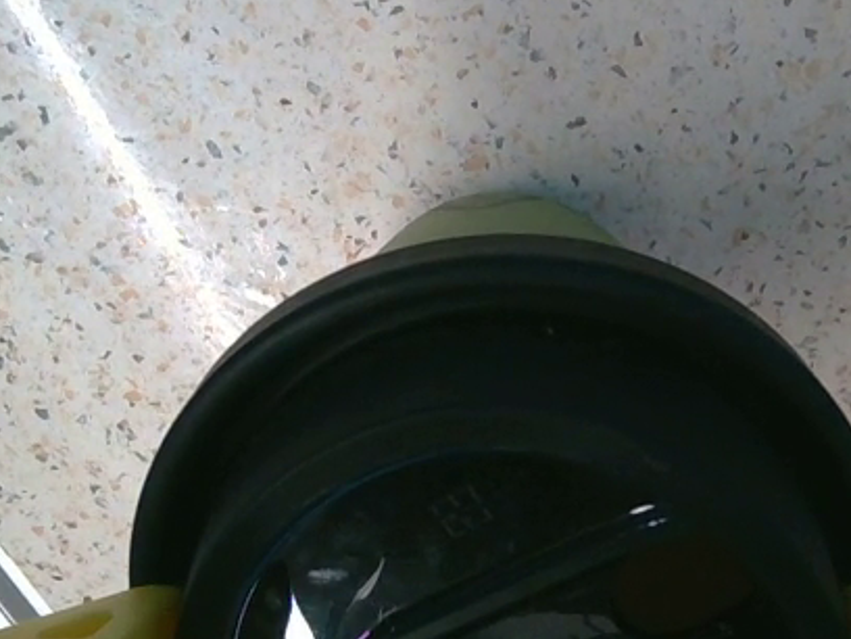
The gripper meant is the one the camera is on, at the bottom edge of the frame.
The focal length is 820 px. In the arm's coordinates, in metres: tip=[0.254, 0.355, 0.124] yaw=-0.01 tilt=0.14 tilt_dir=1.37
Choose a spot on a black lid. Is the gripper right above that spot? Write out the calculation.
Black lid: pixel (518, 543)
Where the gripper would land: (511, 625)
Gap right in the picture ≈ 0.000 m
Gap up in the picture ≈ 0.017 m
Picture right, in the arm's axes = (cos(yaw), sin(yaw)) = (cos(-0.01), sin(-0.01)) = (1.000, -0.010)
Picture up, in the arm's axes = (-sin(yaw), cos(yaw)) = (0.010, 1.000)
Move = gap right × picture right + gap up × picture up = 0.000 × (1.000, -0.010) + 0.017 × (0.010, 1.000) = (0.000, 0.017) m
Target = tip + move = (0.254, 0.355) + (0.000, 0.017) = (0.254, 0.372) m
Distance to move = √(0.000² + 0.017²) = 0.017 m
Lined up (within 0.02 m)? 0.017 < 0.02, so yes
